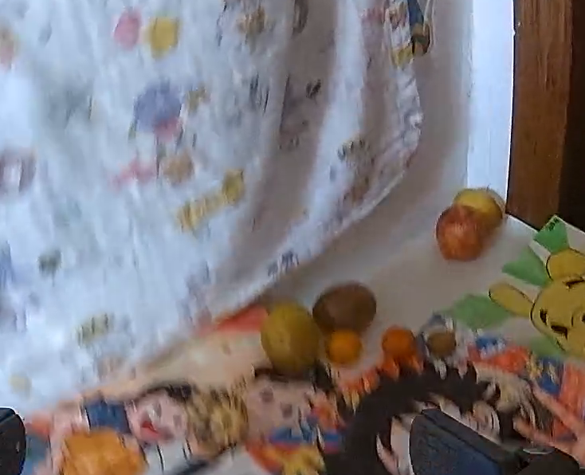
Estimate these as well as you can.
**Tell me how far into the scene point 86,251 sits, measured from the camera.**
The z-distance from the camera to point 86,251 is 43.0 cm.

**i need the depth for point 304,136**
The depth at point 304,136 is 55.6 cm.

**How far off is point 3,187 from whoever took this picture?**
From the viewpoint of this photo, point 3,187 is 37.2 cm away.

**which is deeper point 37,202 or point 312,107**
Looking at point 37,202 and point 312,107, the one further back is point 312,107.

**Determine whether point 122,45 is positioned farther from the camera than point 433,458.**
Yes.

